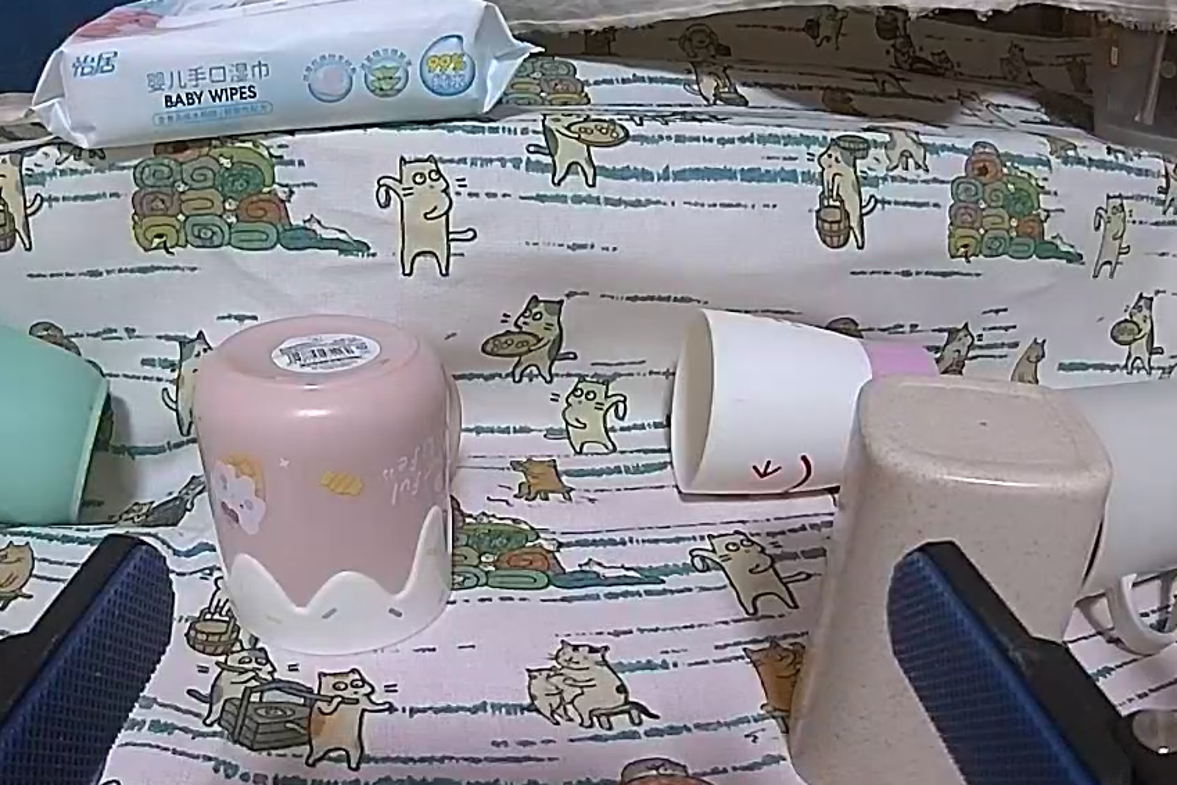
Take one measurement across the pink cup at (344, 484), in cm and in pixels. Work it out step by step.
True size ≈ 7.5 cm
Edge pixels: (208, 484), (449, 484)
Size in the image = 449 - 208 = 241 px
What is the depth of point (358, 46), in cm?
33.8
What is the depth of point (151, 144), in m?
0.35
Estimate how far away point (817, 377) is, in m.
0.33
